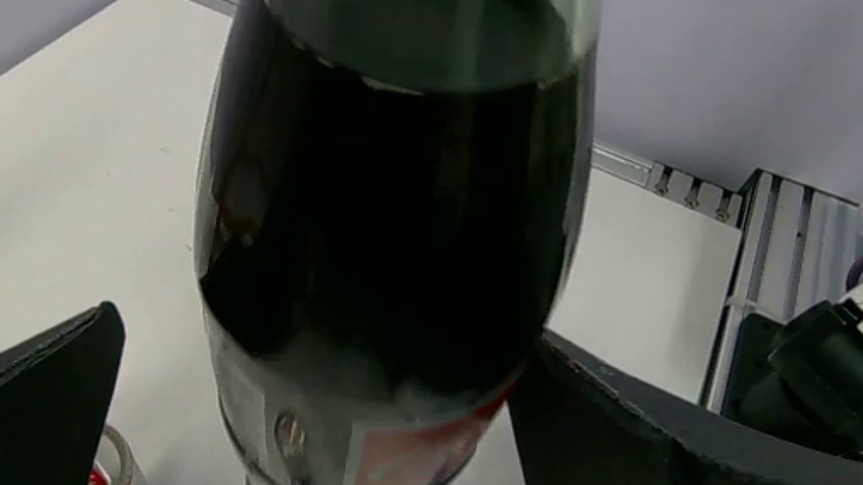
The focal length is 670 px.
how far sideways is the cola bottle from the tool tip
0.013 meters right
